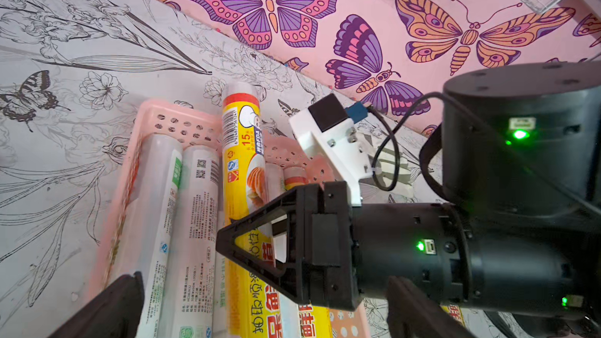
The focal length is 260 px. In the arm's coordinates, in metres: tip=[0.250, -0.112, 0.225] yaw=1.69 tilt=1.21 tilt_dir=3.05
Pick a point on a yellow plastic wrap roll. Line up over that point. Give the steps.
Yellow plastic wrap roll: at (255, 319)
Going straight down, the gripper lands at: (168, 335)
Error right in the picture ≈ 0.047 m
Error up in the picture ≈ 0.006 m
Picture right, in the arm's axes = (cos(yaw), sin(yaw)) = (cos(1.69), sin(1.69)) = (-0.119, 0.993)
Picture up, in the arm's axes = (-sin(yaw), cos(yaw)) = (-0.993, -0.119)
Move = error right × picture right + error up × picture up = 0.047 × (-0.119, 0.993) + 0.006 × (-0.993, -0.119) = (-0.012, 0.046) m
New position = tip + move = (0.250, -0.112) + (-0.012, 0.046) = (0.238, -0.066) m
Length of the move = √((-0.012)² + 0.046²) = 0.048 m
Lined up to begin with (within 0.02 m)? 0.048 ≥ 0.02, so no
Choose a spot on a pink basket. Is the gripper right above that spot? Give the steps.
Pink basket: at (167, 118)
Going straight down, the gripper lands at: (168, 335)
Error right in the picture ≈ -0.047 m
Error up in the picture ≈ 0.186 m
Picture right, in the arm's axes = (cos(yaw), sin(yaw)) = (cos(1.69), sin(1.69)) = (-0.119, 0.993)
Picture up, in the arm's axes = (-sin(yaw), cos(yaw)) = (-0.993, -0.119)
Move = error right × picture right + error up × picture up = -0.047 × (-0.119, 0.993) + 0.186 × (-0.993, -0.119) = (-0.179, -0.069) m
New position = tip + move = (0.250, -0.112) + (-0.179, -0.069) = (0.071, -0.181) m
Length of the move = √((-0.179)² + (-0.069)²) = 0.192 m
Lined up (within 0.02 m)? 0.192 ≥ 0.02, so no
